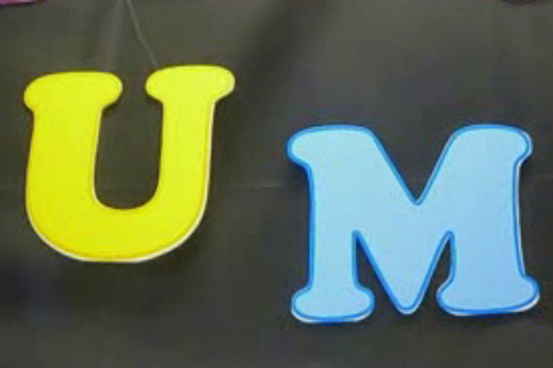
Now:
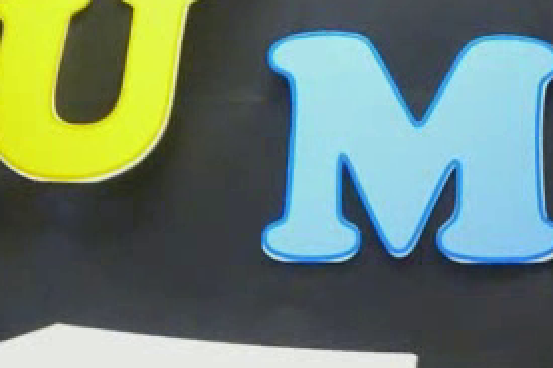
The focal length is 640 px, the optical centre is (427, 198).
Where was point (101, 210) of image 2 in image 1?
[143, 285]
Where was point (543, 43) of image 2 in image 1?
[516, 129]
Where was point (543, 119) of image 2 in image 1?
[518, 194]
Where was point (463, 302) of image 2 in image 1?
[461, 347]
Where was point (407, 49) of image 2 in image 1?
[403, 138]
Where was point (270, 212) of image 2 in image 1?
[296, 281]
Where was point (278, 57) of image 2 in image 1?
[295, 149]
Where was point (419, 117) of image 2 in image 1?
[417, 197]
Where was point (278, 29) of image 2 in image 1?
[292, 122]
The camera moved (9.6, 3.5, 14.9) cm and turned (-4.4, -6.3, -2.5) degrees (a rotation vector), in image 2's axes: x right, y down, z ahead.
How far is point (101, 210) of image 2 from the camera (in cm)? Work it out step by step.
Same point in image 1: (143, 285)
Lens distortion: too large to triangulate
Estimated depth ≈ 71.0 cm
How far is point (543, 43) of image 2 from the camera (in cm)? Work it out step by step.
Same point in image 1: (516, 129)
Lens distortion: too large to triangulate
Estimated depth ≈ 75.9 cm
